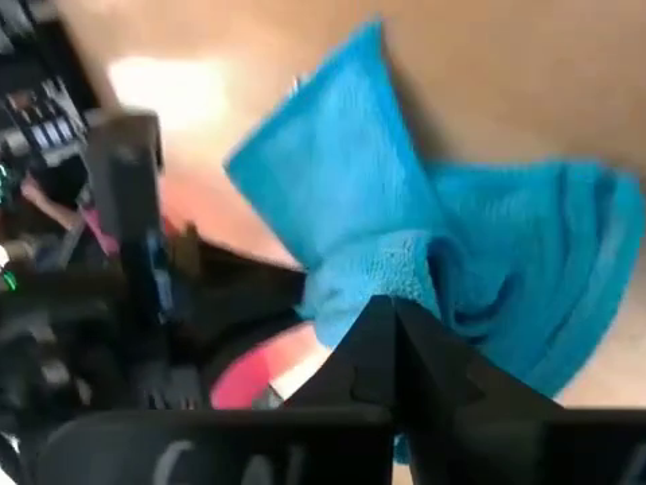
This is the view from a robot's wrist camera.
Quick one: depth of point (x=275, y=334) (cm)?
24.3cm
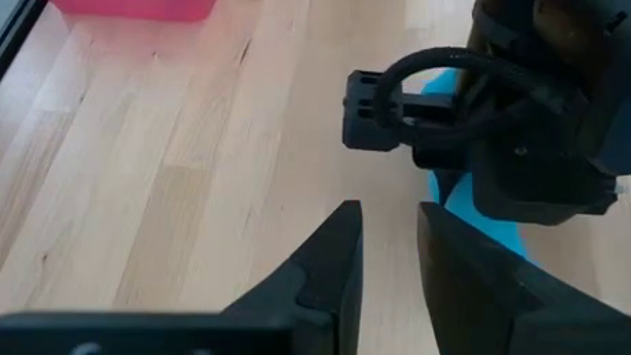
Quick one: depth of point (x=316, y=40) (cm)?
41.9cm
